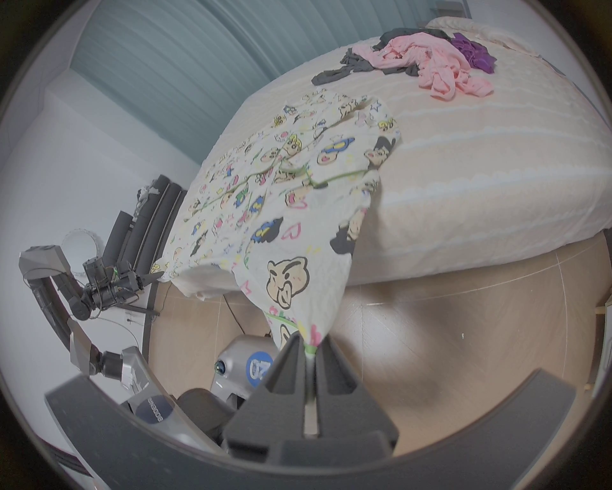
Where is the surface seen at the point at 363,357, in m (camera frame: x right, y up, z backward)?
(0.191, -0.368, -0.462)

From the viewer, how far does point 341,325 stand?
540 millimetres

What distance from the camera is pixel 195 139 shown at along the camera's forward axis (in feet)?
5.394

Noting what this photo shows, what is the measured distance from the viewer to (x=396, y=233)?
18.1 centimetres

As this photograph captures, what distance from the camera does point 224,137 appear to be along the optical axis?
71.3cm

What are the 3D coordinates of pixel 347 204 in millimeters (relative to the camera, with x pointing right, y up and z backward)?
(36, 35, -135)

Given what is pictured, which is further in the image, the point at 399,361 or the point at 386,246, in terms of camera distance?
the point at 399,361

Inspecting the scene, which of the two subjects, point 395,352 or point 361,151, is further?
point 395,352

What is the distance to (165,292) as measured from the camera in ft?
4.712

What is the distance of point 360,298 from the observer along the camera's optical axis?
0.546 meters

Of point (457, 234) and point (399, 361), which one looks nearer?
point (457, 234)

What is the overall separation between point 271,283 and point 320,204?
88 mm

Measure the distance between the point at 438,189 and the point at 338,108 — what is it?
244 mm

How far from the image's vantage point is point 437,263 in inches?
8.03

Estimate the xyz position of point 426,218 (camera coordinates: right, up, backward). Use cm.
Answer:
(13.6, 3.0, -15.9)

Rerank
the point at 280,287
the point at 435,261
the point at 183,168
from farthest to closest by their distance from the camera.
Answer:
the point at 183,168 > the point at 435,261 > the point at 280,287

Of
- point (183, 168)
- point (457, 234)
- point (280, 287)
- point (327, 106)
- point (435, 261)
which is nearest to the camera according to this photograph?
point (280, 287)

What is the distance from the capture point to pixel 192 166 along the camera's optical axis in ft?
6.327

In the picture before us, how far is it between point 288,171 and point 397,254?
20.3 centimetres

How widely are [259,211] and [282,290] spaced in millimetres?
170

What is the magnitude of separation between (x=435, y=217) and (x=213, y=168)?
677mm

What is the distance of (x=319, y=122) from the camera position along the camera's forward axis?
28.0cm

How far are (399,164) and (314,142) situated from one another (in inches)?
6.61
